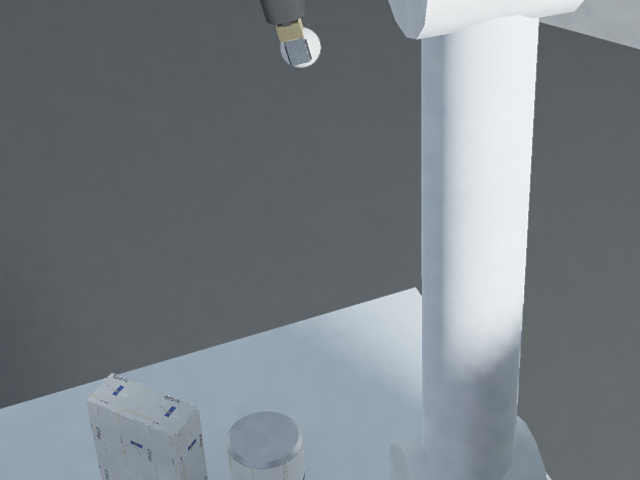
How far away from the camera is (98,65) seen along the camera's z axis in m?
3.676

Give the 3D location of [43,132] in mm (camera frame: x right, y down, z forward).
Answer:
(-693, -270, 3434)

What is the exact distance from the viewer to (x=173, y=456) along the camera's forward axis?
124.3 centimetres

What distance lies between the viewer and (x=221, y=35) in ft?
12.395

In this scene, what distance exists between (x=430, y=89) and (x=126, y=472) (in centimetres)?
56.4

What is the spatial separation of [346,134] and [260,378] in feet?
6.241

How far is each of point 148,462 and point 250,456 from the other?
3.80 inches

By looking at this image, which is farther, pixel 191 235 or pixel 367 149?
pixel 367 149

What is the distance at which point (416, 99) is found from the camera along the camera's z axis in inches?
137.62

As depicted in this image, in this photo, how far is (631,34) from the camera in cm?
363.9

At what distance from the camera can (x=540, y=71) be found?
3.580 meters

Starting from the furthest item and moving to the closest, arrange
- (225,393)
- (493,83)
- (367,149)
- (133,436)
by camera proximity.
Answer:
(367,149) → (225,393) → (133,436) → (493,83)

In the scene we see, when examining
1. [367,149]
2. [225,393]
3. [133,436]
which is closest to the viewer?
[133,436]

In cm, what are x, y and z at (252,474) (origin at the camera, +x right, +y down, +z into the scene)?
(-6.4, 22.2, 129.6)

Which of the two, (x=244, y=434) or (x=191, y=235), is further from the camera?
(x=191, y=235)

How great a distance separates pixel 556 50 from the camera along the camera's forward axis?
3.659 meters

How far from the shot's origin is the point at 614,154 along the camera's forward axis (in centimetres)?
328.1

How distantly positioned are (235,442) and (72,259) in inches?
70.77

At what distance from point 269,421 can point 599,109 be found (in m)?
2.290

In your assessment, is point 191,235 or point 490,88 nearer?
point 490,88

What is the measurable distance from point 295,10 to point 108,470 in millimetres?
490

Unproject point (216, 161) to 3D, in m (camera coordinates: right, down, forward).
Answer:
(-0.250, -0.190, 3.312)

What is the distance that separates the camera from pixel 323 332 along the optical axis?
1587 millimetres
